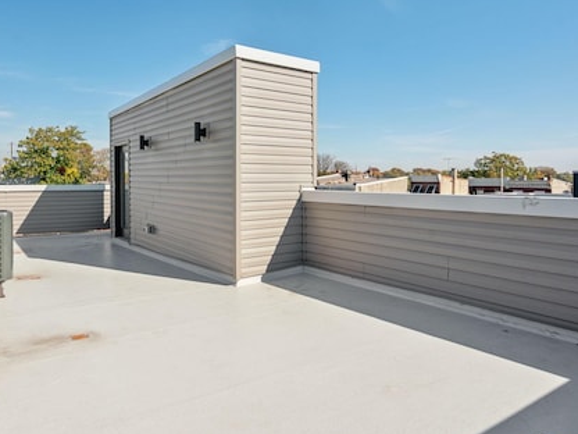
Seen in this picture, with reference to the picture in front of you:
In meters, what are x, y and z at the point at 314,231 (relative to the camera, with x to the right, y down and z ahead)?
(0.30, 0.17, 5.11)

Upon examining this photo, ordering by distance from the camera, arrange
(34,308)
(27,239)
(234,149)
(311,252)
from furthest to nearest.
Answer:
(27,239) → (311,252) → (234,149) → (34,308)

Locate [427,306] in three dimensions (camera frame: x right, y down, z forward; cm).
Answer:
(126, 83, 396)

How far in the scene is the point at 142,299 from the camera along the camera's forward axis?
3859mm

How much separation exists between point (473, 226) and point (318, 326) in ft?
5.57

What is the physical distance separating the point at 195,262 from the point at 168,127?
82.3 inches

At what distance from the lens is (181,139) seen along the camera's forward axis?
5354 mm

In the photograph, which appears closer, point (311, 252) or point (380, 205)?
point (380, 205)

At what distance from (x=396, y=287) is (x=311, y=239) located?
1.22 meters

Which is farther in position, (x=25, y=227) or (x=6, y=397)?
(x=25, y=227)

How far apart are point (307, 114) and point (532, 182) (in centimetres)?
2752

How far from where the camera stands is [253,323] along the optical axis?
3329 mm

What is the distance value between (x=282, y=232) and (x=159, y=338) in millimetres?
2384

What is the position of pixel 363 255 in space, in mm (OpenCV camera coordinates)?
(809, 421, 4631)

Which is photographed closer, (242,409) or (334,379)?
(242,409)

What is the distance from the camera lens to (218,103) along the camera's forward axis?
4.58m

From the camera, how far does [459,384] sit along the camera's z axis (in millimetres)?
2456

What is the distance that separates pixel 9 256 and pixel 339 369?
3388 mm

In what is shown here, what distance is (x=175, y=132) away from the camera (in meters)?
5.47

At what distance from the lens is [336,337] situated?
3092 mm

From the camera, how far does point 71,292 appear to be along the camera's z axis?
4.00m

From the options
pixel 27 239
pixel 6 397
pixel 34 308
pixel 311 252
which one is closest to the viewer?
pixel 6 397

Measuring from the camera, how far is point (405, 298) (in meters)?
4.18
